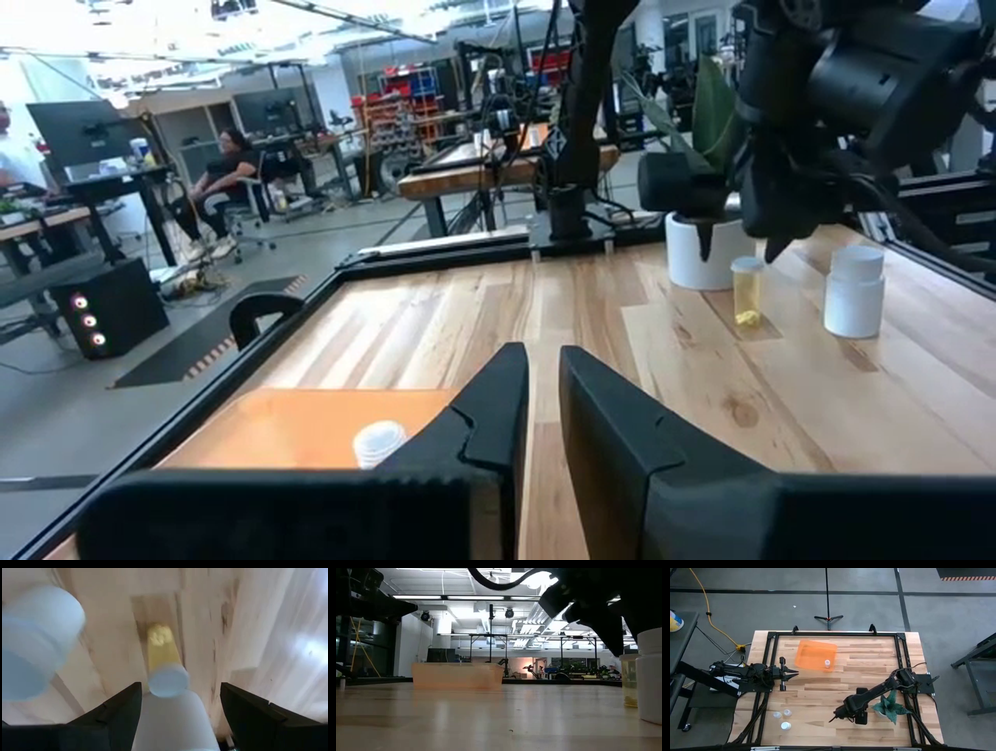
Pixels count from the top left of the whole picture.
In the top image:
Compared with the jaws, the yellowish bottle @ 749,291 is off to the right.
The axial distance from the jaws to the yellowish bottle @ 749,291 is 337 mm.
